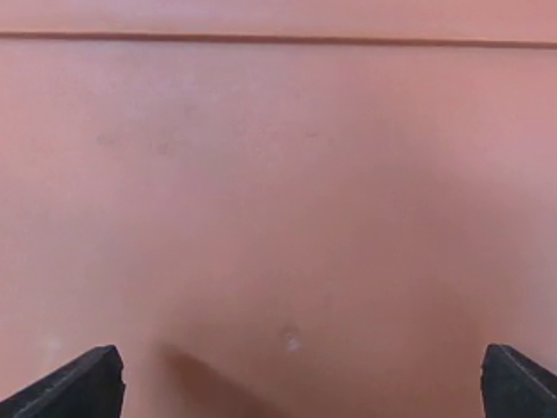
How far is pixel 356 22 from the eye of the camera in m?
0.151

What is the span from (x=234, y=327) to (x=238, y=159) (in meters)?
0.037

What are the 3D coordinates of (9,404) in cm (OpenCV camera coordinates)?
(-4.2, 3.1, 11.0)

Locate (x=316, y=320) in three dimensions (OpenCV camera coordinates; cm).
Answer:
(0.9, 2.5, 15.3)

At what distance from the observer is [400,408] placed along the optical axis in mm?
151

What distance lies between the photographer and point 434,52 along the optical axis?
0.149 meters

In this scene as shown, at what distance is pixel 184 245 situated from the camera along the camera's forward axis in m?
0.157

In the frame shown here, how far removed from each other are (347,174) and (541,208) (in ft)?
0.138

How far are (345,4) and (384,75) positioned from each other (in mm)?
17

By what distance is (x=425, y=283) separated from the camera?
0.150 meters

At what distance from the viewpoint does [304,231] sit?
0.502 ft

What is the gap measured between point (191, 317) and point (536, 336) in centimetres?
7.6

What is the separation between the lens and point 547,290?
14.6cm

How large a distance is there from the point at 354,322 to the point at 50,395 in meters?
0.066

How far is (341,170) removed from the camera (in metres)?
0.152

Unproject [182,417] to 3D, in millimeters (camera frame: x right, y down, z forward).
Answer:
(-22, 47, 158)

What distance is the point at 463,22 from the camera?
14.8 cm

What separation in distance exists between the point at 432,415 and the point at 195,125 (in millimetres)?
82
